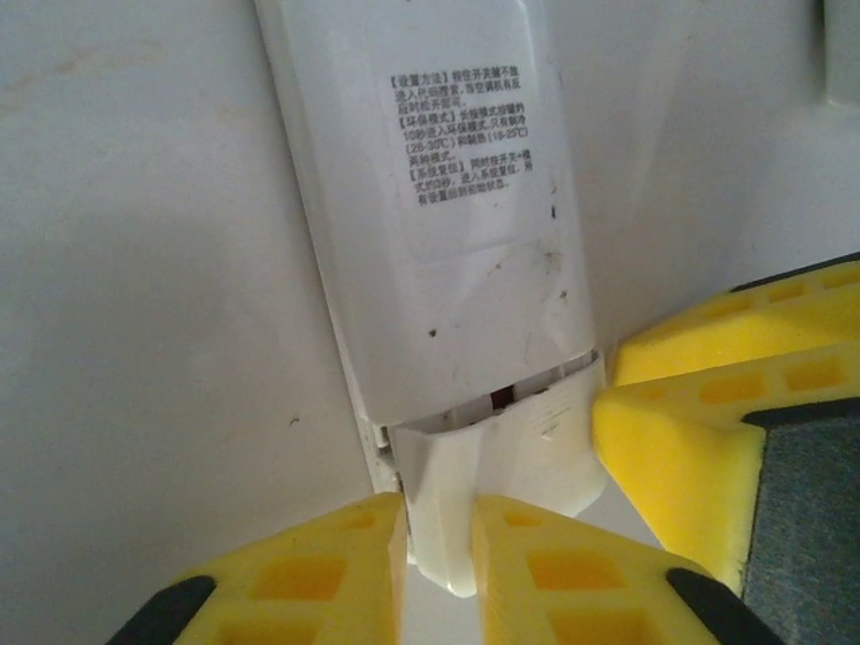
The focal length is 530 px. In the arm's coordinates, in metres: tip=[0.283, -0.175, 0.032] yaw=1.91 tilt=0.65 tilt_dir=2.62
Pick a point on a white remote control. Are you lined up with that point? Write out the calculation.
White remote control: at (457, 202)
Spot straight below the gripper: (437, 516)
Gap right in the image ≈ 0.003 m
Gap up in the image ≈ 0.055 m
Image right, in the arm's axes = (cos(yaw), sin(yaw)) = (cos(1.91), sin(1.91)) = (-0.333, 0.943)
Image up, in the arm's axes = (-sin(yaw), cos(yaw)) = (-0.943, -0.333)
Move = gap right × image right + gap up × image up = 0.003 × (-0.333, 0.943) + 0.055 × (-0.943, -0.333) = (-0.053, -0.015) m
New position = tip + move = (0.283, -0.175) + (-0.053, -0.015) = (0.230, -0.190) m
Distance to move = √((-0.053)² + (-0.015)²) = 0.055 m
Lined up (within 0.02 m)? 0.055 ≥ 0.02, so no
